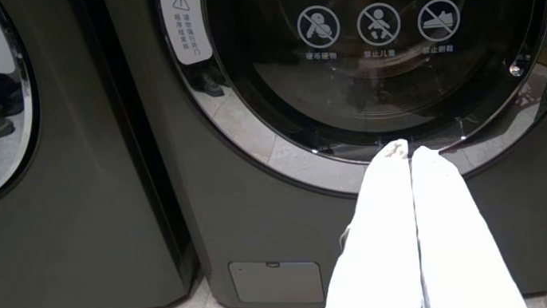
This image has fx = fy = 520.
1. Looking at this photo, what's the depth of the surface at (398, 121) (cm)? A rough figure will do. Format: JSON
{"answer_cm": 71}
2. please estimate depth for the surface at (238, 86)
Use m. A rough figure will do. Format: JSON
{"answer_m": 0.70}
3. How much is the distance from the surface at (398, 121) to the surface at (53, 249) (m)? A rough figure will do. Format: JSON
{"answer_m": 0.62}
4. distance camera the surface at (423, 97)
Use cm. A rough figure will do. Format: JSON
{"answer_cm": 69}
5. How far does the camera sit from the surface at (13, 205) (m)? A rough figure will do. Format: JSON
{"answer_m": 0.89}
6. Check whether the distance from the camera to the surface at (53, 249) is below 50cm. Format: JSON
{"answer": false}
